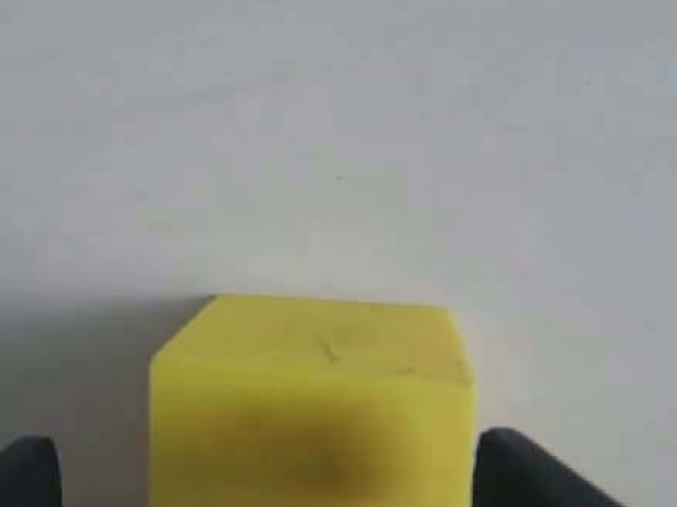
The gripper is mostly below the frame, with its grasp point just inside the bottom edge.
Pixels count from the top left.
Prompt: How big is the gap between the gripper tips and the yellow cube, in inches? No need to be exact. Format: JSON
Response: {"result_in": 1}

